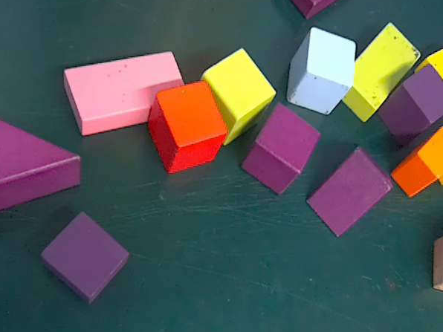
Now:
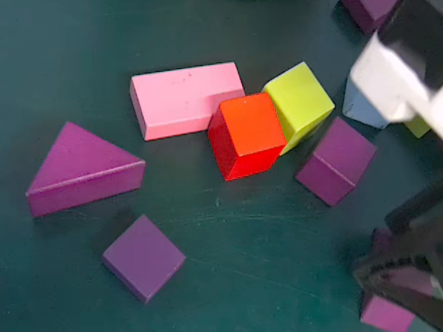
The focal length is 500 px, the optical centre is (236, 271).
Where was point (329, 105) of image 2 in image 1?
[270, 91]
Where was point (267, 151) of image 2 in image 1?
[209, 140]
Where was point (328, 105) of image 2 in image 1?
[269, 92]
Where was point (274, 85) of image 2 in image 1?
[213, 73]
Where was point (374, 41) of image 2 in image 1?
moved
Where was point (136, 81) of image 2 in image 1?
[69, 74]
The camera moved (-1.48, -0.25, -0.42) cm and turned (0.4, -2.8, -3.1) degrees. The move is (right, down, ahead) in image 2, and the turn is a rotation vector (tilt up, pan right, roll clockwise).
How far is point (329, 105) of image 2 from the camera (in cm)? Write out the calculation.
Match in image 1: (270, 91)
Lens distortion: small, but non-square pixels can throw off triangulation
Estimated depth ≈ 27.3 cm
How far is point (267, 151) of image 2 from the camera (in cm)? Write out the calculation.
Match in image 1: (209, 140)
Lens distortion: small, but non-square pixels can throw off triangulation
Estimated depth ≈ 26.0 cm
